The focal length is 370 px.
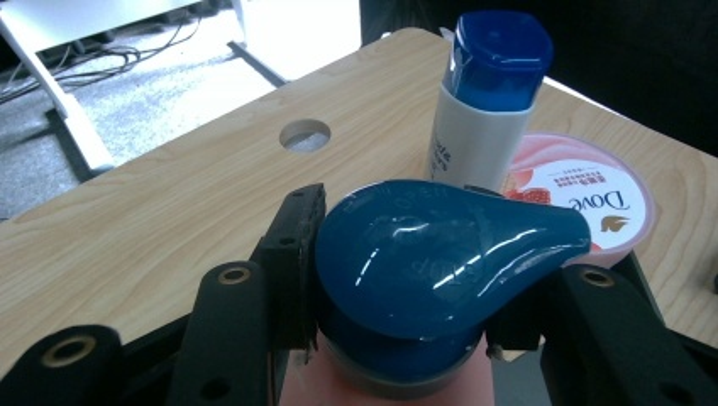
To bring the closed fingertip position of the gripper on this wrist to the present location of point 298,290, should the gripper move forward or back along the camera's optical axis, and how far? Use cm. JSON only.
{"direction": "back", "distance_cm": 3.8}

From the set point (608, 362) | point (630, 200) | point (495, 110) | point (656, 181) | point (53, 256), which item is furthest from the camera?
point (656, 181)

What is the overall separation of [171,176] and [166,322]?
13.8 centimetres

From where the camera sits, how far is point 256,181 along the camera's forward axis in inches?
12.53

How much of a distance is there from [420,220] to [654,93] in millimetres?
1266

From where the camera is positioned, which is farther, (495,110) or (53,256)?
(53,256)

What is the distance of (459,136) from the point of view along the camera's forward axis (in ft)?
0.496

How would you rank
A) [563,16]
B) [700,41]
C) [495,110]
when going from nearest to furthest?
[495,110] → [700,41] → [563,16]

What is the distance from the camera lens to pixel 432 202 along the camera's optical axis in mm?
78

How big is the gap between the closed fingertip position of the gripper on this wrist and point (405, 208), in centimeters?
3.8

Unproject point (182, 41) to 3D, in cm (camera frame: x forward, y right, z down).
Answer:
(171.0, -82.9, -76.0)

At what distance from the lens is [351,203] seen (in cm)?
7.9

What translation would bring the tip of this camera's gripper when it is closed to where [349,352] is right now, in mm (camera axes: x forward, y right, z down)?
(-34, -12, 25)

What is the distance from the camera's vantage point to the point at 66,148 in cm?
125.9

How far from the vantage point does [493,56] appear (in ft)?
0.413

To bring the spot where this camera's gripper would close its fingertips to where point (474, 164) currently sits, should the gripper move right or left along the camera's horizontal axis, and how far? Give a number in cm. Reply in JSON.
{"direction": "right", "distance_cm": 4.0}

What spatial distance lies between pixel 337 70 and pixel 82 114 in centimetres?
137.0

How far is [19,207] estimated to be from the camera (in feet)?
3.607

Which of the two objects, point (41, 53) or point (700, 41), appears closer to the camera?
point (700, 41)

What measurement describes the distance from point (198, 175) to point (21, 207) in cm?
116.9

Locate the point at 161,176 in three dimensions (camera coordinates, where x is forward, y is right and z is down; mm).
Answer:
(324, -175, -24)

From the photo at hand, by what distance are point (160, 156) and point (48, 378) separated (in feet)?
1.085

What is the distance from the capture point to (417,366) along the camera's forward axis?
0.077m

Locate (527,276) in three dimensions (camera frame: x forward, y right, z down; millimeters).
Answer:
(73, 34, 15)

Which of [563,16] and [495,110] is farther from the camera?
[563,16]

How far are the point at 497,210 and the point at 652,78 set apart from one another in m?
1.245

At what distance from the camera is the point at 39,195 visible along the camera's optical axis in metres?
1.127
